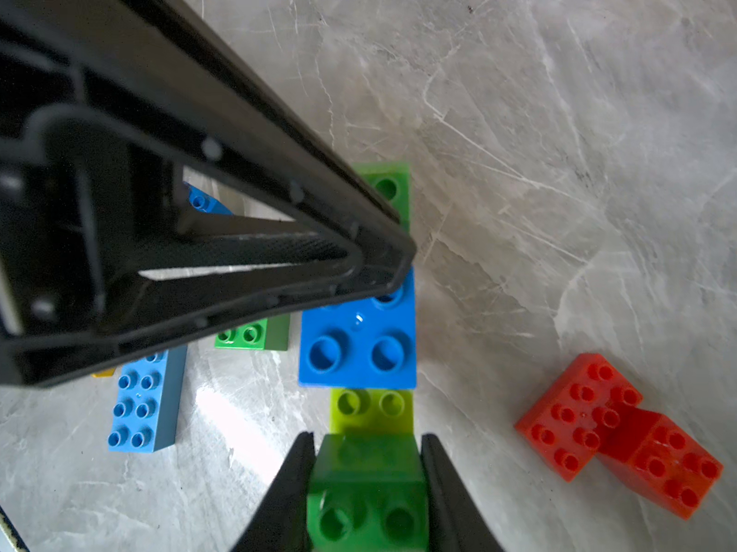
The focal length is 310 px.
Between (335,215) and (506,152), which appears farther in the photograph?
(506,152)

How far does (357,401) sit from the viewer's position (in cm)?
10.4

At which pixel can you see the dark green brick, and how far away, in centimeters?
(368, 497), 8.0 centimeters

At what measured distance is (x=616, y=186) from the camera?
0.225 m

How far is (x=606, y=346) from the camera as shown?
20.2cm

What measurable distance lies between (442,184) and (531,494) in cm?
19.9

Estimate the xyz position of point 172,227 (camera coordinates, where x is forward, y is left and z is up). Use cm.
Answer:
(8.6, 5.4, 1.2)

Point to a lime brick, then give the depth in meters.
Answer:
[370,405], 0.105 meters

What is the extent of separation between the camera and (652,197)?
22.1 cm

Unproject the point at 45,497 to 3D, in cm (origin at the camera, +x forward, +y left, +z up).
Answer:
(21.3, 22.2, -14.2)

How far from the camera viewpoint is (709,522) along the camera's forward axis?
0.579ft

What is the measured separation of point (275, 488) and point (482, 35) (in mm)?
329

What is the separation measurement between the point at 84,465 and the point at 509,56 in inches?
17.03

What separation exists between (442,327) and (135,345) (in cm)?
18.1

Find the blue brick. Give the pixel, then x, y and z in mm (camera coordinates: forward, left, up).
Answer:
(359, 353), at (83, 2, -19)

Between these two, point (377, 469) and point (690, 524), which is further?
point (690, 524)

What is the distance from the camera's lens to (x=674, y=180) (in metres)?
0.222

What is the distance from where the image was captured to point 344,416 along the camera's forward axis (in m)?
0.104

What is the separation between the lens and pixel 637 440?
6.25 inches
